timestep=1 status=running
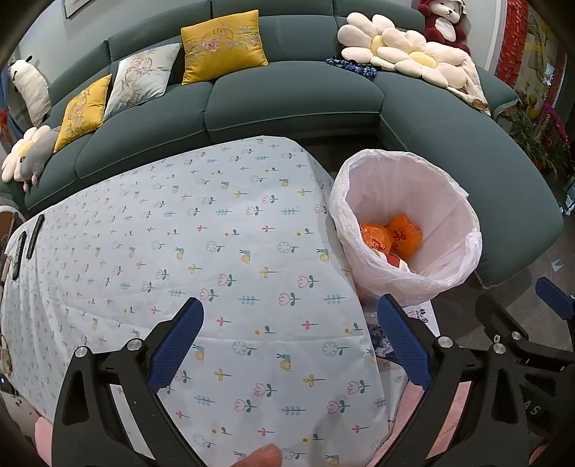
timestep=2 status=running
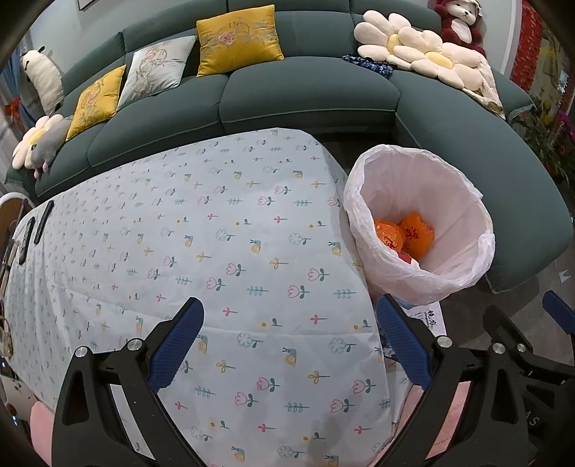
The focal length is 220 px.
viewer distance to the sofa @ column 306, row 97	68.1 cm
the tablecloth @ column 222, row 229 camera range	29.3 cm
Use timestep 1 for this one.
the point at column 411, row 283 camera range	21.4 cm
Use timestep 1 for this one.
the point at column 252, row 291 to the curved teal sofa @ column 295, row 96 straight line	71.6 cm
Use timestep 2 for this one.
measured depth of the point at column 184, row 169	37.4 cm
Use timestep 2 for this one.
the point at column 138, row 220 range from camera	31.6 cm
